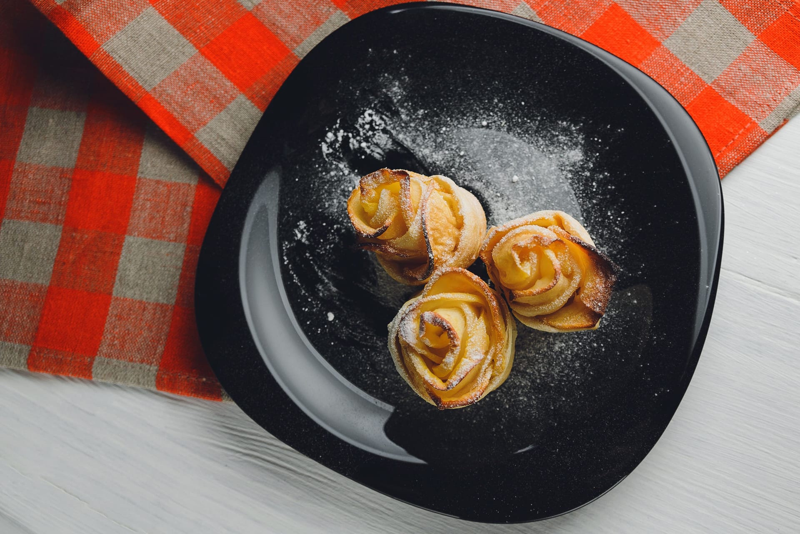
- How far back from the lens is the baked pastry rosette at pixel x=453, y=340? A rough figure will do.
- About 301 mm from the camera.
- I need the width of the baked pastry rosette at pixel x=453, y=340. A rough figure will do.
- Looks like 62 mm.
